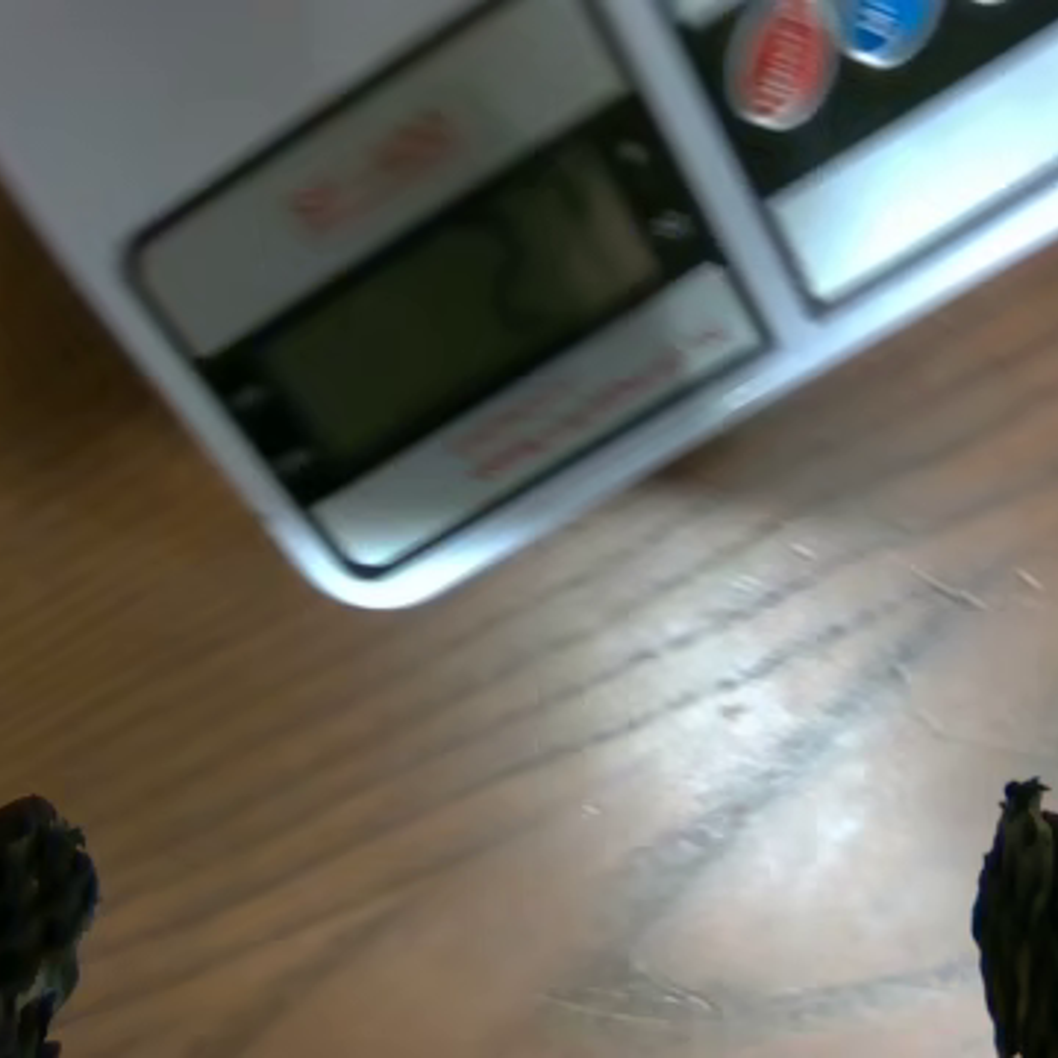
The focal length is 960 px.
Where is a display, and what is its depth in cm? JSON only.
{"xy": [530, 263], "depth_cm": 12.3}
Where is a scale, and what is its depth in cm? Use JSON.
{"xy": [465, 236], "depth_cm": 12.1}
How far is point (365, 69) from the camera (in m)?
0.113
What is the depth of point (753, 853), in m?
0.168
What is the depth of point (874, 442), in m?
0.149
